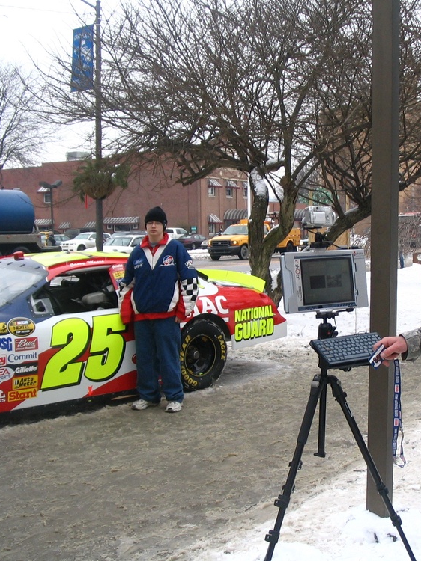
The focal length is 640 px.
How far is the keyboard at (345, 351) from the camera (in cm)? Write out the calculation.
Edges: (312, 348), (380, 338)
Actual size ≈ 33.2 cm
Size in pixels = √((380 - 312)² + (348 - 338)²) = 69 px
Distance from the camera = focal length · actual size / size in pixels = 640 · 33.2 / 69 = 307.9 cm
